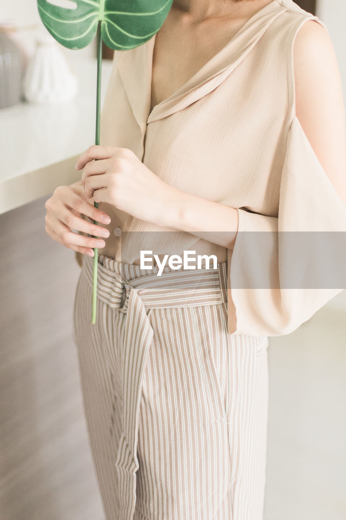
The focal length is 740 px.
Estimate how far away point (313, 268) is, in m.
1.23
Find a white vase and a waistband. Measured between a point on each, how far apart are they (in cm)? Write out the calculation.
White vase: at (49, 74), depth ≈ 189.7 cm
Waistband: at (155, 284), depth ≈ 130.4 cm
Gap in the image plane ≈ 59.2 cm
Depth gap = 189.7 - 130.4 = 59.3 cm
Total distance = sqrt(gap in the image plane^2 + depth gap^2) = sqrt(59.2^2 + 59.3^2) = 83.8 cm
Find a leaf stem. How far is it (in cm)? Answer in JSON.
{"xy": [97, 143], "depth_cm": 119.3}
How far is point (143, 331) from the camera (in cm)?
129.7
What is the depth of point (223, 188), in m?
1.25
